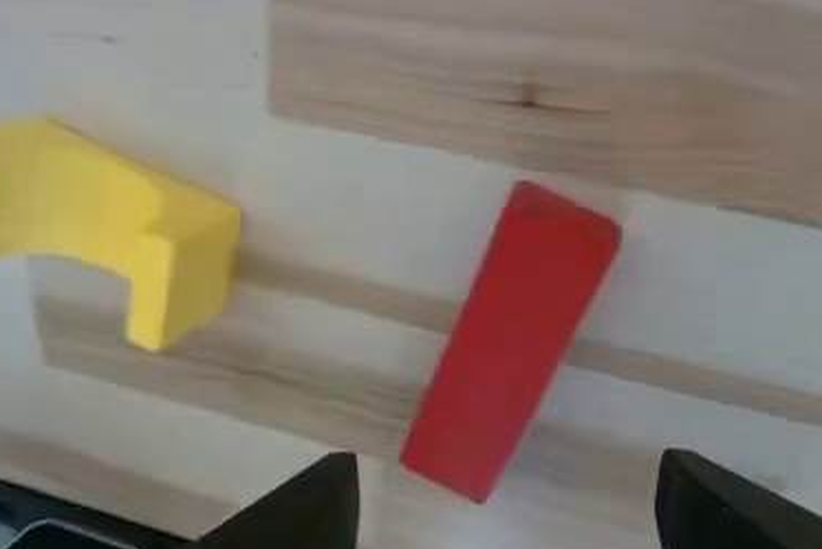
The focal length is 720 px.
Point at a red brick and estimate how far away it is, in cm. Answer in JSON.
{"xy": [512, 336], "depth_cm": 15.8}
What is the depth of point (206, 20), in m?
0.154
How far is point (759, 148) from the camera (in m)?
0.140
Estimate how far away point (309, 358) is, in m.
0.191
